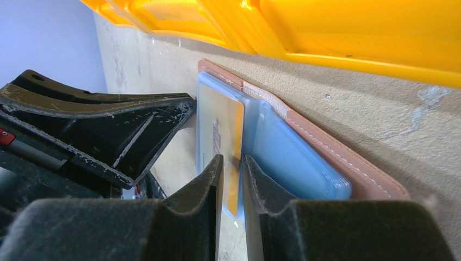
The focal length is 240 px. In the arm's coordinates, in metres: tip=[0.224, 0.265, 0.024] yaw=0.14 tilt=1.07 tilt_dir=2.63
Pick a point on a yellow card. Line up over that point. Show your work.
Yellow card: at (219, 109)
Where the gripper would land: (235, 157)
Offset right in the picture ≈ -0.016 m
Offset up in the picture ≈ 0.029 m
Picture right, in the arm's axes = (cos(yaw), sin(yaw)) = (cos(0.14), sin(0.14)) = (0.990, 0.140)
Picture up, in the arm's axes = (-sin(yaw), cos(yaw)) = (-0.140, 0.990)
Move = offset right × picture right + offset up × picture up = -0.016 × (0.990, 0.140) + 0.029 × (-0.140, 0.990) = (-0.020, 0.026) m
Goal = tip + move = (0.224, 0.265) + (-0.020, 0.026) = (0.204, 0.291) m
Length of the move = √((-0.020)² + 0.026²) = 0.033 m
Lined up before moving (within 0.02 m)? 0.033 ≥ 0.02, so no
